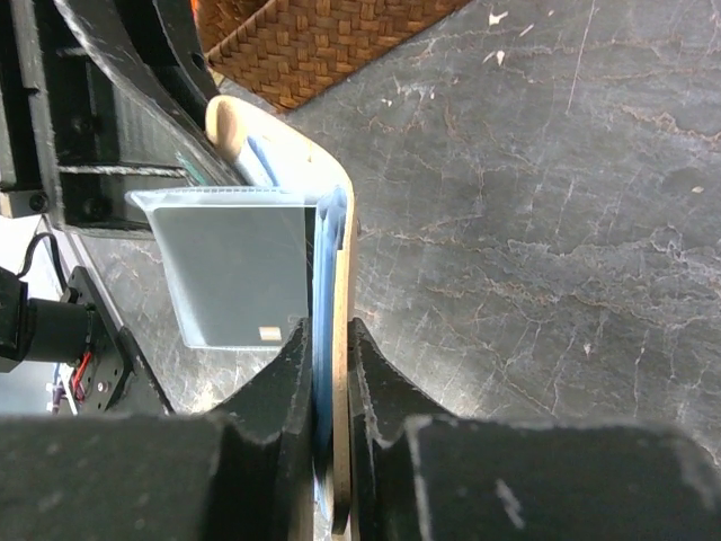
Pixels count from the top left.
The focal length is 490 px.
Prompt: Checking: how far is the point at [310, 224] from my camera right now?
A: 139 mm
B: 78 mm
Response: A

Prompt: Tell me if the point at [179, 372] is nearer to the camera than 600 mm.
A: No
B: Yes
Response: B

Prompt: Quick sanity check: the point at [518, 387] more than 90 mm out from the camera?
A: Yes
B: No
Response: A

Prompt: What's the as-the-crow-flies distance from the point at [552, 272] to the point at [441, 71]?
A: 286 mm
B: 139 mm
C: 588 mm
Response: B

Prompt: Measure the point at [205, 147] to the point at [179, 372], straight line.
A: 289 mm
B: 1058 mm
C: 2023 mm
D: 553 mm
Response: A

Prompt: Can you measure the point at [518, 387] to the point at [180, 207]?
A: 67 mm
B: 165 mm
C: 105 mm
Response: B

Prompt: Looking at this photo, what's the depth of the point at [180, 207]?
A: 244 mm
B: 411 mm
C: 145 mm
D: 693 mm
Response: C

